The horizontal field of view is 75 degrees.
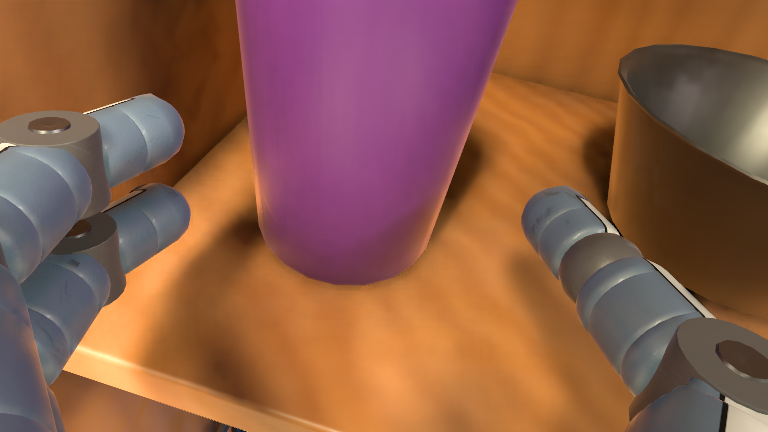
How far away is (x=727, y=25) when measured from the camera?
0.914 feet

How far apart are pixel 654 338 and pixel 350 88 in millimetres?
80

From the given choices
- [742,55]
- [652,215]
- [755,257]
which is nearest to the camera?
[755,257]

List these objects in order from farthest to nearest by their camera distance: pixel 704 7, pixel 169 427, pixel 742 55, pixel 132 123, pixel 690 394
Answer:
pixel 704 7 > pixel 169 427 > pixel 742 55 > pixel 132 123 > pixel 690 394

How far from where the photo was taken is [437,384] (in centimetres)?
14.4

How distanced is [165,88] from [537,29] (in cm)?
22.6

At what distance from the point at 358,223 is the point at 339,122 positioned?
3.4 centimetres

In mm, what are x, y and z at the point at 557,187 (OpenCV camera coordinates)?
(44, -7, 126)

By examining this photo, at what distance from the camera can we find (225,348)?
142 mm

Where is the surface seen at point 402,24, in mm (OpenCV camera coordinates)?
(4, -40, 105)

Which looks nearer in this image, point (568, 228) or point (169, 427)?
point (568, 228)

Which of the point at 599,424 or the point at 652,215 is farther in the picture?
the point at 652,215

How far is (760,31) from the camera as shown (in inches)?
10.89

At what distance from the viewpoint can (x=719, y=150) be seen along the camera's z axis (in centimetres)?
24.1

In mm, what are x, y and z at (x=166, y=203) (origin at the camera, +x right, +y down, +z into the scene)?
(-52, -3, 120)

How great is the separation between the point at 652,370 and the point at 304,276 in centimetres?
11.0

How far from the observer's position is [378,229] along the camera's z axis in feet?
0.486

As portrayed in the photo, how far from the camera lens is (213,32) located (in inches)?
7.58

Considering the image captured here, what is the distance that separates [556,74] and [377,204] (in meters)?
0.226

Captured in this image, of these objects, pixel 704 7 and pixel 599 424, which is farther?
pixel 704 7

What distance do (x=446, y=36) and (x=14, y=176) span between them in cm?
8.5

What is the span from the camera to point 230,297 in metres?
0.156

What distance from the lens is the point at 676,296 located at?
0.298 ft
